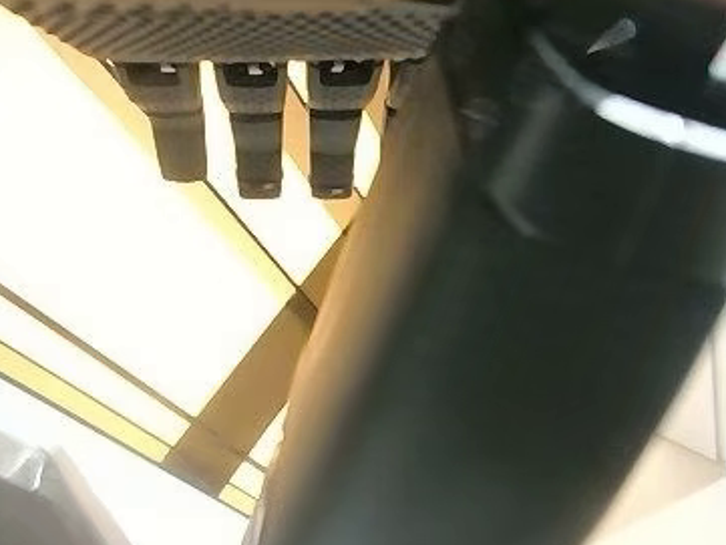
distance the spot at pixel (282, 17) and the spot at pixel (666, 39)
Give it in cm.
3.8 cm

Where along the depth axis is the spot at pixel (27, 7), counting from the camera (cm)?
6.4 cm

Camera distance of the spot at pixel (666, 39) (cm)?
5.4 cm

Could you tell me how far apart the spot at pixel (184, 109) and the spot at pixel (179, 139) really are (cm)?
1.2 cm

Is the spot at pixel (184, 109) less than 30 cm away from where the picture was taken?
Yes

